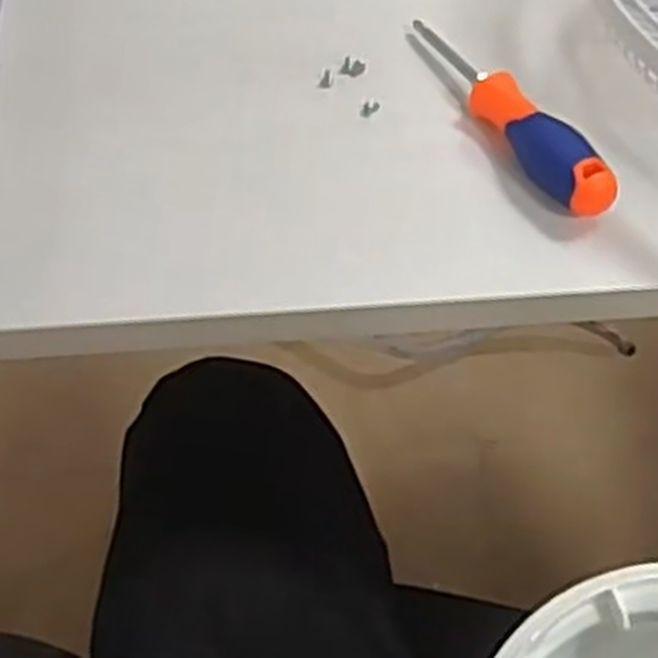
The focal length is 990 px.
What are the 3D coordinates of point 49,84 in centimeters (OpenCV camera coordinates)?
(-16.6, -14.6, 57.6)

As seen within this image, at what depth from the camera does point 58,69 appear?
58.5cm

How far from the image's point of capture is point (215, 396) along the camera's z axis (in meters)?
0.64

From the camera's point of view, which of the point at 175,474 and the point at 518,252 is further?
the point at 175,474

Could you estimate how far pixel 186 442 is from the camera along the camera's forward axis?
0.62 m

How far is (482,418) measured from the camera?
1.35 metres

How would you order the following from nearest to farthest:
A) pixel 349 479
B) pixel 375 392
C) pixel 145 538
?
1. pixel 145 538
2. pixel 349 479
3. pixel 375 392

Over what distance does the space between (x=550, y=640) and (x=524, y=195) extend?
13.02 inches

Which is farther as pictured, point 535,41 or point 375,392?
point 375,392

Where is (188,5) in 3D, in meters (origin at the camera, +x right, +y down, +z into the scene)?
(-0.092, -0.213, 0.629)

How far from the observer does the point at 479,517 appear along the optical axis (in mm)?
1230

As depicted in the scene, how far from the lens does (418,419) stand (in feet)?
4.38

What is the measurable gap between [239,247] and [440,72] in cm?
17.5

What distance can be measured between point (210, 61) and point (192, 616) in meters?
0.32

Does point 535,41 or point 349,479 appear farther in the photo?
point 349,479

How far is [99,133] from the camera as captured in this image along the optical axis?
1.822ft

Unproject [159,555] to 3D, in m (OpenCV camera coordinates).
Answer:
(-0.098, 0.128, 0.580)

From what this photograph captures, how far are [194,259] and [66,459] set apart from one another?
0.83 metres

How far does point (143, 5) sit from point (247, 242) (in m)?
0.21

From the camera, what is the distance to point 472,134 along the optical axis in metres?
0.55

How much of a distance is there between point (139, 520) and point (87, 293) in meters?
0.18

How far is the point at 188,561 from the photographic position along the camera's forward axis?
56.2cm

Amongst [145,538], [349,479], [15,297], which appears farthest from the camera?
[349,479]
